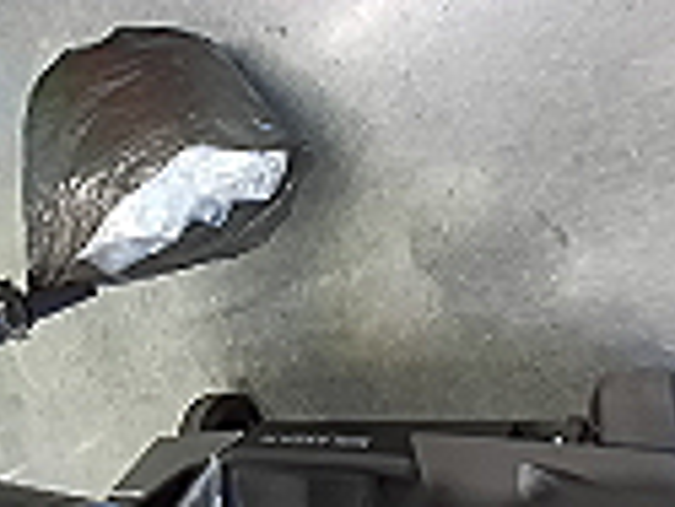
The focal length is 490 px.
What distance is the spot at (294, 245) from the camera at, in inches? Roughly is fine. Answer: The depth is 27 inches.
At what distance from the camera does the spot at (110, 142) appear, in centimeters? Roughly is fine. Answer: It's roughly 47 centimeters from the lens.
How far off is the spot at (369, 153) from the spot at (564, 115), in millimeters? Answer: 208 millimeters
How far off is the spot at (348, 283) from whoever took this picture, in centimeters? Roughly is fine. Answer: 65 centimeters or so.
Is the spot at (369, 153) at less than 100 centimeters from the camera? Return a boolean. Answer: true
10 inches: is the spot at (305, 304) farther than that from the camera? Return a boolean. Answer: true
